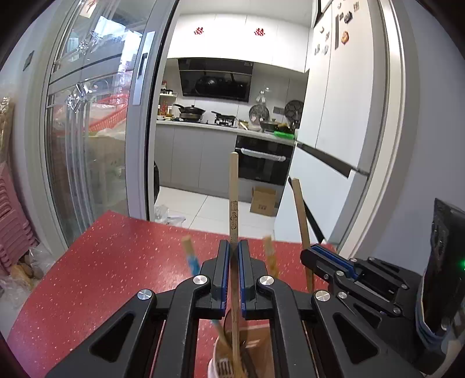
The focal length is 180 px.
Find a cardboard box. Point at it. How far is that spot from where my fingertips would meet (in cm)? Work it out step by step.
Where the fingertips would meet: pixel (234, 245), depth ≈ 13.1 cm
Cardboard box: pixel (264, 197), depth ≈ 176.9 cm
Ahead = object depth − fingertip depth = 176.9 − 13.1 = 163.8 cm
Right of the fingertips ≈ 29.1 cm
Down from the fingertips ≈ -4.6 cm
Straight-line distance = √(ahead² + right² + down²) = √(163.8² + 29.1² + (-4.6)²) = 166.4 cm
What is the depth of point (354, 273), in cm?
12.5
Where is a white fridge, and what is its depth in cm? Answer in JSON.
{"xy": [341, 121], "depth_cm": 58.0}
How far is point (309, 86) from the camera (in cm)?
103.9
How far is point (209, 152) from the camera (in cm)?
186.9
